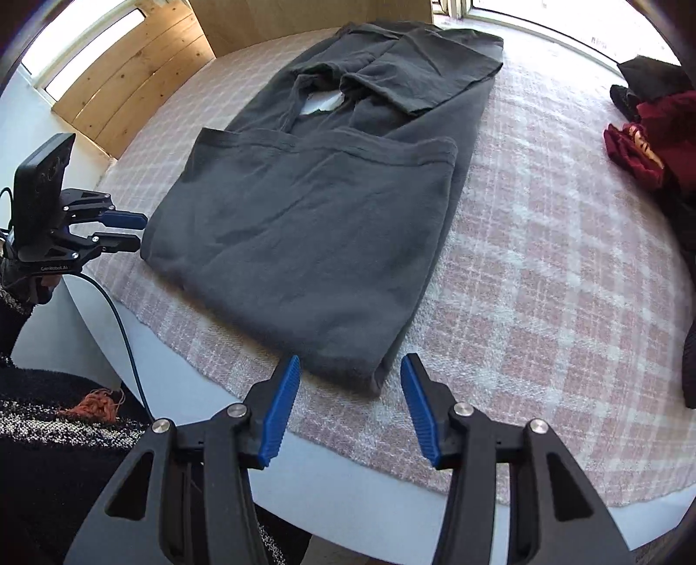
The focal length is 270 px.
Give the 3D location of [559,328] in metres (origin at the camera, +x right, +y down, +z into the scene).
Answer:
(0.136, 0.026, 0.130)

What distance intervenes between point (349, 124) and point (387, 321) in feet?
0.563

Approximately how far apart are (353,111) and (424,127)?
0.070m

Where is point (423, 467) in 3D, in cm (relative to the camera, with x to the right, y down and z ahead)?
(4.4, 10.4, 12.5)

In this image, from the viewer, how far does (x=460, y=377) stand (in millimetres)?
138

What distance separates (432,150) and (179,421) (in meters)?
0.288

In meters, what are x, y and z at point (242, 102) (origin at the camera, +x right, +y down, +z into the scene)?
(-0.153, -0.272, 0.296)

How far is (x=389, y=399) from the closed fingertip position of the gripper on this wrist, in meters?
0.035

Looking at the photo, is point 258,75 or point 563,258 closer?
point 563,258

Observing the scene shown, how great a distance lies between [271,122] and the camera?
226 mm

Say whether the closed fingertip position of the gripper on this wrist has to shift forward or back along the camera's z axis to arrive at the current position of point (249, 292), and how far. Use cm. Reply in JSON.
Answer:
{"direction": "forward", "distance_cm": 3.8}

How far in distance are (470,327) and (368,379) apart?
0.220 feet

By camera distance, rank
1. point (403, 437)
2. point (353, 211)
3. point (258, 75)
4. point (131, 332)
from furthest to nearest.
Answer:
point (258, 75) → point (131, 332) → point (353, 211) → point (403, 437)

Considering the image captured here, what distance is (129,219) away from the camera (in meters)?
0.190

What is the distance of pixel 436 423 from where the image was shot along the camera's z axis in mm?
74

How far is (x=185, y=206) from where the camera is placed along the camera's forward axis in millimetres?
210

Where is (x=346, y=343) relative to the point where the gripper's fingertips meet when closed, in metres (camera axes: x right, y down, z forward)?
(-0.002, -0.007, 0.012)

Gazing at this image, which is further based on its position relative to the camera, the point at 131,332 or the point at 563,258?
the point at 131,332

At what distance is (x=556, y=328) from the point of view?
0.130 metres

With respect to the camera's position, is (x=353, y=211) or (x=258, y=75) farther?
(x=258, y=75)

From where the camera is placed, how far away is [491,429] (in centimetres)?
6.4

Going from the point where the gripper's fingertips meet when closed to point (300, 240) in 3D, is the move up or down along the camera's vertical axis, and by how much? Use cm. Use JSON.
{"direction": "up", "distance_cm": 6.7}

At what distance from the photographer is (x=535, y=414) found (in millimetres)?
119

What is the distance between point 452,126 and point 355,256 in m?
0.141

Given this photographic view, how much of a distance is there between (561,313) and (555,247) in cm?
4.8

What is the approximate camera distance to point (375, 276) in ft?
0.498

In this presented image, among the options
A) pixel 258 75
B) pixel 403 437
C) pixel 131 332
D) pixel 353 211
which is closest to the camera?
pixel 403 437
